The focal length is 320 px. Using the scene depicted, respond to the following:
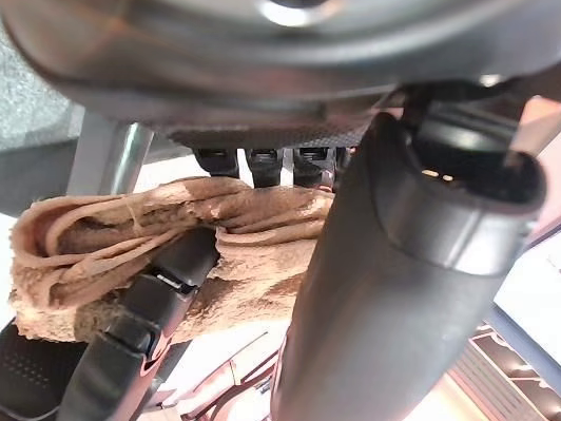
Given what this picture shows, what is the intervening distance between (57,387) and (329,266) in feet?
0.447

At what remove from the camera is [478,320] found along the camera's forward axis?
0.064m

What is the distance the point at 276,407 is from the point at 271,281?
1.92 inches

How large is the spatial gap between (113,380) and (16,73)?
646mm

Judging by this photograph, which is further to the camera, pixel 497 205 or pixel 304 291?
pixel 304 291

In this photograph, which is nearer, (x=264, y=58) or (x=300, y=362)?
(x=264, y=58)

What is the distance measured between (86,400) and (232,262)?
6.5cm

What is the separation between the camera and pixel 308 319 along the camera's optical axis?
7.5 centimetres

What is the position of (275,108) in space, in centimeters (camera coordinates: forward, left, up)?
(6.2, 0.1, 1.9)

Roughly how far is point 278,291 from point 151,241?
55mm

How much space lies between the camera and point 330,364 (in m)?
0.071

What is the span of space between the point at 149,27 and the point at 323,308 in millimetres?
59

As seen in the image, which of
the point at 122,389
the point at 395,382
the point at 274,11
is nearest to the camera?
the point at 274,11

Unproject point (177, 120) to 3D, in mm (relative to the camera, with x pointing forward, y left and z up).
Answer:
(67, 21, 18)

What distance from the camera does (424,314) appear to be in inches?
2.35

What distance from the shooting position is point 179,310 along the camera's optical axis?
115 millimetres

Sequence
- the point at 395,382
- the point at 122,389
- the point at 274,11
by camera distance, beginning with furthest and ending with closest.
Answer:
the point at 122,389
the point at 395,382
the point at 274,11

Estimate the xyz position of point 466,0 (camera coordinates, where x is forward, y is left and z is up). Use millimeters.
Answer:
(42, -24, 27)

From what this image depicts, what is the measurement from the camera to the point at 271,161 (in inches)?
4.77

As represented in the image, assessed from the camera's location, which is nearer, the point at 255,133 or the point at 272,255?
the point at 255,133

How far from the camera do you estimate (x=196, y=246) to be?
12.2cm

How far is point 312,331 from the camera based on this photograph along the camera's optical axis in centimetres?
7.3

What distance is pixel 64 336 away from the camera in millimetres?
127
